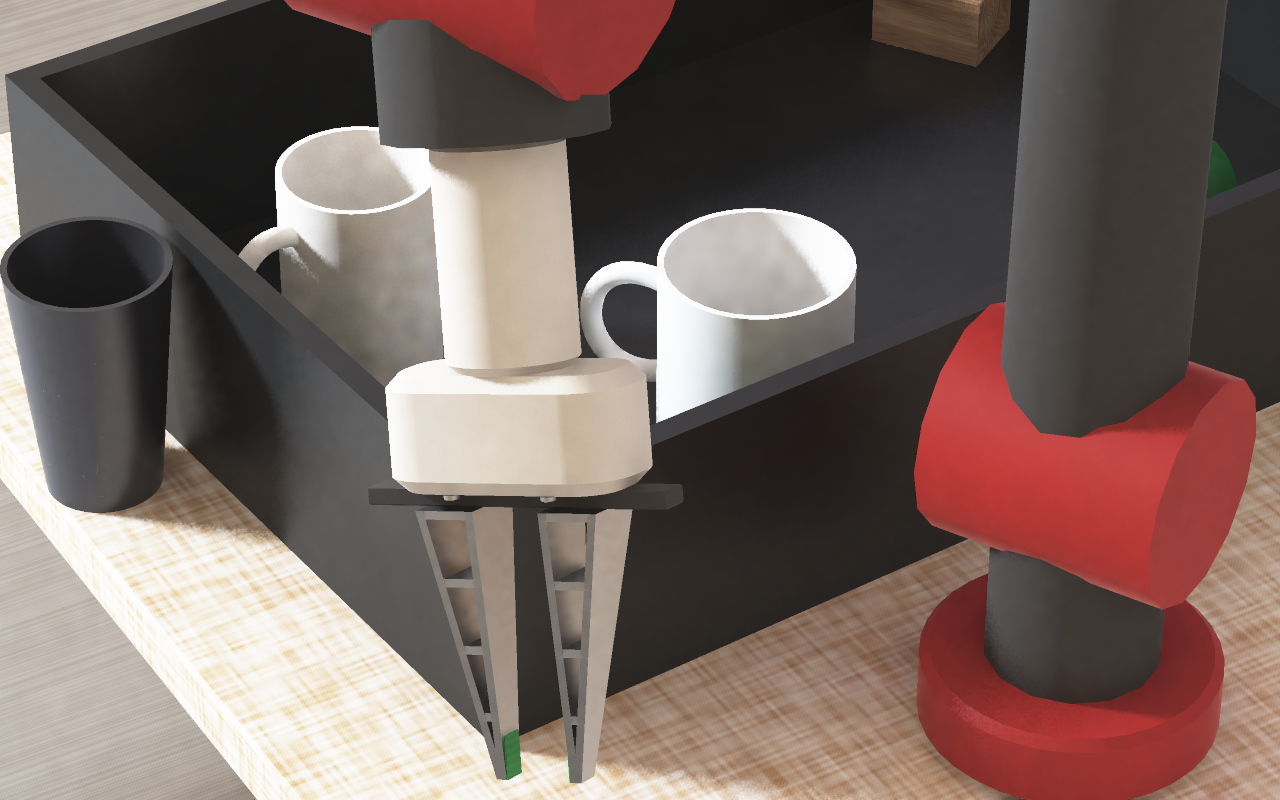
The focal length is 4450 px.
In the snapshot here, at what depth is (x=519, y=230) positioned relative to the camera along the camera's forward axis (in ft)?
4.496

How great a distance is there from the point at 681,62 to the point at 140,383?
441 millimetres

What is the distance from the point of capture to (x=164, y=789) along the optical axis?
2944mm

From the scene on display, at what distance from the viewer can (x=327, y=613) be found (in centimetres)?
188.6

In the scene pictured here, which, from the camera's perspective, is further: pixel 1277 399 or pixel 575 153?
pixel 575 153

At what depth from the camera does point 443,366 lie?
140.9cm

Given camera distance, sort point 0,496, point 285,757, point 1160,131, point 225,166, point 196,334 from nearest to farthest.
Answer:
point 1160,131 < point 285,757 < point 196,334 < point 225,166 < point 0,496

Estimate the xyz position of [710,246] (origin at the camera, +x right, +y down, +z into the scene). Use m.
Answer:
(0.031, -0.068, 1.979)

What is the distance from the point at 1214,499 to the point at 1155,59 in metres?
0.212

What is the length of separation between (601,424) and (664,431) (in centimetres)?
41.9

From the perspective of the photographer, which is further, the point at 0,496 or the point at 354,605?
the point at 0,496

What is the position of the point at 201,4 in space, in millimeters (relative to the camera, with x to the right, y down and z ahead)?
(-260, -234, 2632)

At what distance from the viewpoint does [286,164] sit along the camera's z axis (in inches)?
77.96

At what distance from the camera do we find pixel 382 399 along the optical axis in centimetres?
180.6

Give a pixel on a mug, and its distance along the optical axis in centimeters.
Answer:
[734,282], 199.5 centimeters

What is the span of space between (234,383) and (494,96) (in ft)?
1.916

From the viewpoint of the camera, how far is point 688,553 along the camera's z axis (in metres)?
1.826

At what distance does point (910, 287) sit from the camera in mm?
2081
